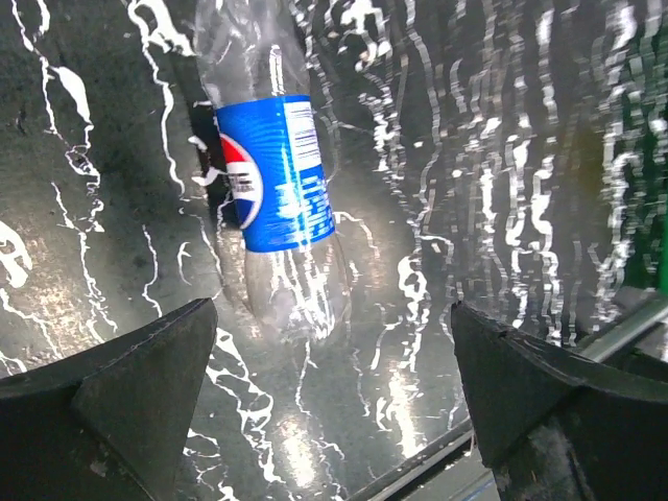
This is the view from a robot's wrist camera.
distance from camera to pixel x=481, y=296? A rough figure will do. Reply in plain English.
=> Estimated at 39 cm.
distance from camera to pixel x=19, y=159? A rough figure will do. Reply in plain English.
=> Estimated at 20 cm.
distance from camera to pixel x=64, y=157? A rough figure will do. Reply in plain English.
=> Estimated at 21 cm.
distance from camera to pixel x=19, y=360? A rough figure will do. Reply in plain English.
=> Estimated at 22 cm.
distance from camera to pixel x=270, y=377? A rough figure will do. Reply in plain English.
=> Estimated at 30 cm.
distance from camera to pixel x=247, y=198? A rough figure will do. Reply in plain English.
=> Estimated at 21 cm.
